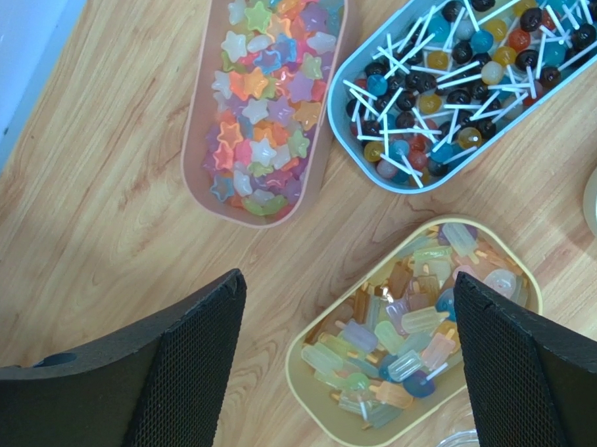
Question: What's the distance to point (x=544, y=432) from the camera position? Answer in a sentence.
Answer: The depth is 7.3 centimeters.

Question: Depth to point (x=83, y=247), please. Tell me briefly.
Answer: Maybe 44.0 centimeters.

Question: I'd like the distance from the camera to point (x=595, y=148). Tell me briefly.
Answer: About 26.4 centimeters from the camera.

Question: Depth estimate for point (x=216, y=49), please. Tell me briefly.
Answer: Estimated at 32.5 centimeters.

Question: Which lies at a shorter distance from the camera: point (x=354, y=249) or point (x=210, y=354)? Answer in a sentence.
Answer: Point (x=210, y=354) sits closer.

